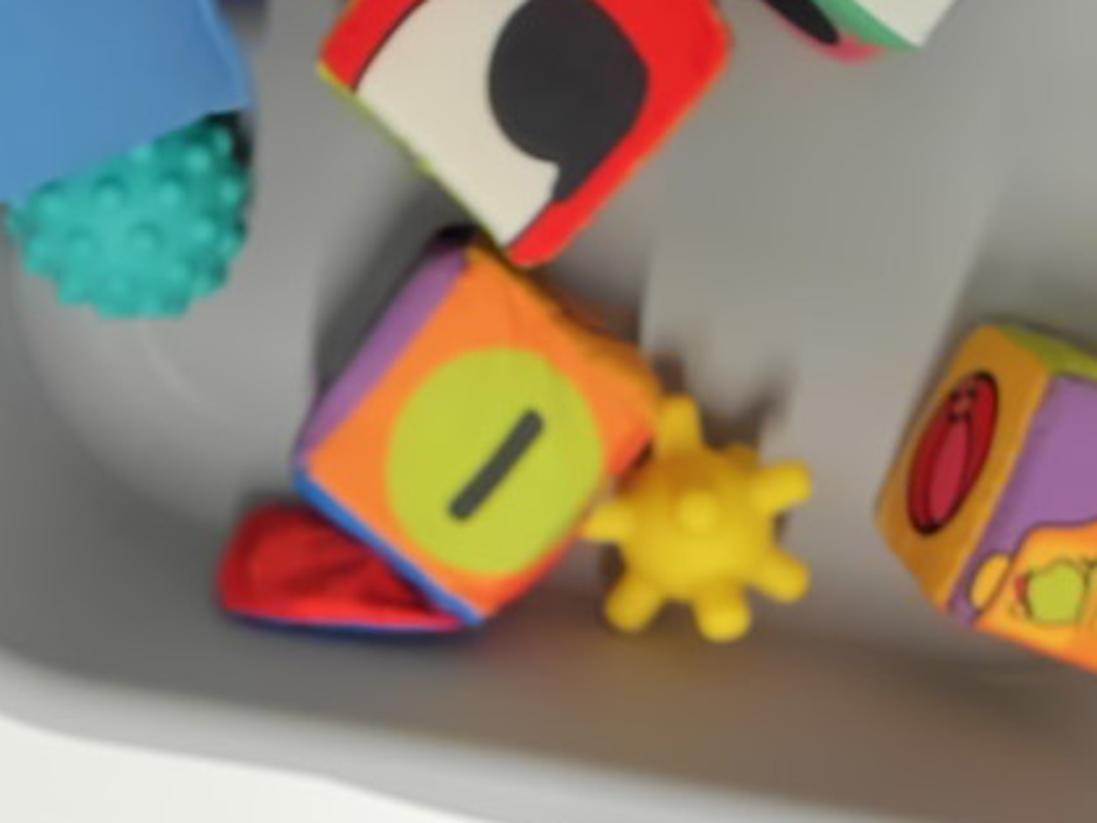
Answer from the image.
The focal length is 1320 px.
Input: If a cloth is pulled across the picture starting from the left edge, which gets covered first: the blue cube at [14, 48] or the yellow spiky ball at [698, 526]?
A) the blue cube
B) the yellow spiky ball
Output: A
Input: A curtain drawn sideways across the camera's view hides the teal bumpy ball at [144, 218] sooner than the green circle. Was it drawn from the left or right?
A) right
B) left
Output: B
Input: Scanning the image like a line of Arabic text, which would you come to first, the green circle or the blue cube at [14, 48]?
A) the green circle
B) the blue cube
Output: A
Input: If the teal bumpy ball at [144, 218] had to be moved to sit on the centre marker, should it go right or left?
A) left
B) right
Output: B
